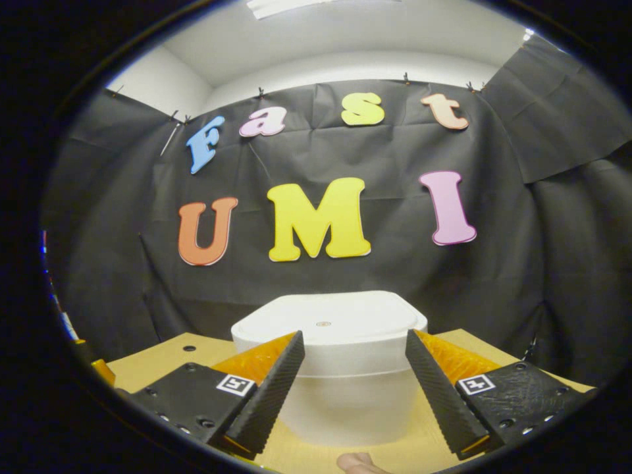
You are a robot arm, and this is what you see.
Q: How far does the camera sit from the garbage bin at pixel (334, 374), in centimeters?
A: Estimated at 15.6cm.
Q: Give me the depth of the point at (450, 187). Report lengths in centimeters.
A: Its depth is about 61.2cm.
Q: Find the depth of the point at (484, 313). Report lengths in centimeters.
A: About 54.8cm from the camera.
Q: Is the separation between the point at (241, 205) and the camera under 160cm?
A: yes
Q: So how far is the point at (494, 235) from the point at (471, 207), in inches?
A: Roughly 6.2in.
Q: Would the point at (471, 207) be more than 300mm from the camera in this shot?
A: yes
